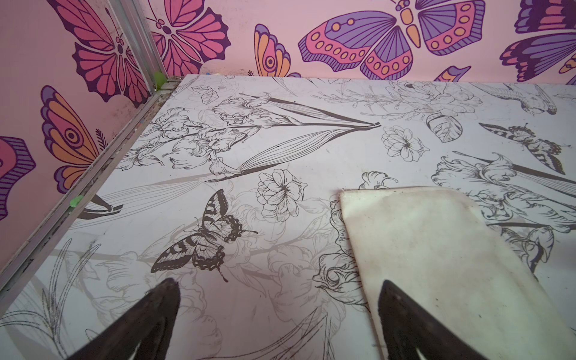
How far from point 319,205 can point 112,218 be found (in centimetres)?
20.6

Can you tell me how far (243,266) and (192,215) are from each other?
0.072 m

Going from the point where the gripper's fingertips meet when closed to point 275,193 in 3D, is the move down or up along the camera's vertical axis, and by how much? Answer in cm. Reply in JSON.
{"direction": "up", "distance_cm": 3.4}

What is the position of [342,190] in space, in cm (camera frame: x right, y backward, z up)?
(6.8, -21.6, -1.4)

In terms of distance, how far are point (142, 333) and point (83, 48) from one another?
0.387 meters

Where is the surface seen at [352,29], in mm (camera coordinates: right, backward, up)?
(130, -354, 242)

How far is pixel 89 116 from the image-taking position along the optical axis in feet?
0.983

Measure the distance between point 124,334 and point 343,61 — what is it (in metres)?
0.449

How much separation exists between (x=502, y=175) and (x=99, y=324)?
1.327ft

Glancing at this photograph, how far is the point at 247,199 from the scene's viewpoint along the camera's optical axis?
8.33 inches

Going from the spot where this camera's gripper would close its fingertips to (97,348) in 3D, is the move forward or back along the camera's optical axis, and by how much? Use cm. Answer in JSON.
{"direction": "back", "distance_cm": 3.7}

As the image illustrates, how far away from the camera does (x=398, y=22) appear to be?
1.126ft

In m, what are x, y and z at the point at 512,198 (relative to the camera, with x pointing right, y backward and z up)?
(0.241, -0.208, -0.021)

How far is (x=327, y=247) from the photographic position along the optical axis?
17.9 centimetres

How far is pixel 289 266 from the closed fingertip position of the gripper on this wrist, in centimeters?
7.7

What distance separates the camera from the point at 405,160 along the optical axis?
0.243m

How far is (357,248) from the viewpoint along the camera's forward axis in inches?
6.68

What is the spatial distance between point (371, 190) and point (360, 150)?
70 millimetres

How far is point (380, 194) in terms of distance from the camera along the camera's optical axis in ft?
0.659

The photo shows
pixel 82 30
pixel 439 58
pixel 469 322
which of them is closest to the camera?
pixel 469 322

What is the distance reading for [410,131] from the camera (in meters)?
0.278

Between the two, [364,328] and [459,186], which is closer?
[364,328]

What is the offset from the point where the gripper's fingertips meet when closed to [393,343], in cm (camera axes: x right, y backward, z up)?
(4.7, 1.3, -1.4)

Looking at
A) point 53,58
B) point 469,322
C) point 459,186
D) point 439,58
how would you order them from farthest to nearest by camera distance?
point 439,58 → point 53,58 → point 459,186 → point 469,322

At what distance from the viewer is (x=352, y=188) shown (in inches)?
8.60

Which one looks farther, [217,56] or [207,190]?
[217,56]

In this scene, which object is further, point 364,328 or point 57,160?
point 57,160
